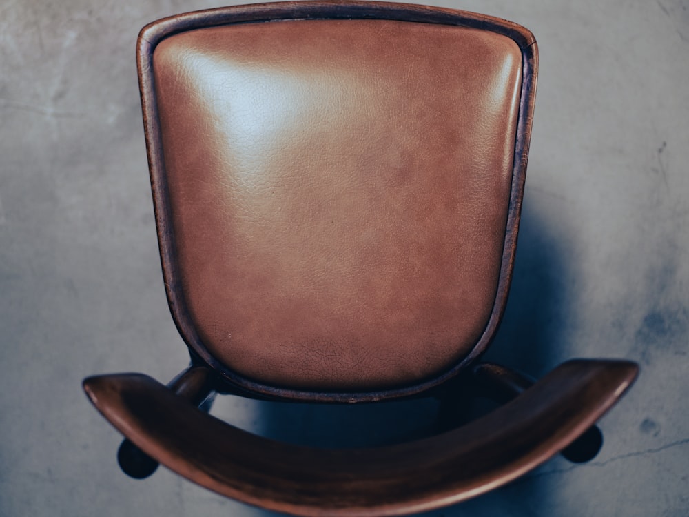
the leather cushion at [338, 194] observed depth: 698mm
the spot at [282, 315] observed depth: 714mm
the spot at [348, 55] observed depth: 677mm
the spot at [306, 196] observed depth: 697mm
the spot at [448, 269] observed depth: 715mm
